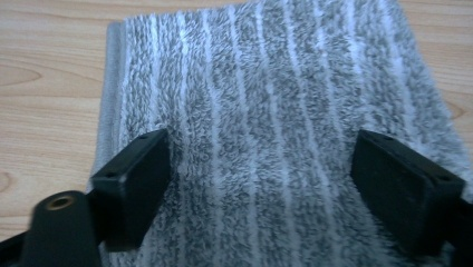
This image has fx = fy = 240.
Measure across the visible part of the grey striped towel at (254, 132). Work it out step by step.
True size ≈ 13.8 cm
Endpoints: (98, 132), (454, 132)
Size in pixels = 454 − 98 = 356 px
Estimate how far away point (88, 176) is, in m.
0.12
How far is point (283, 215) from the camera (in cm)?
8.7
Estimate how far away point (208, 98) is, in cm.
10.6
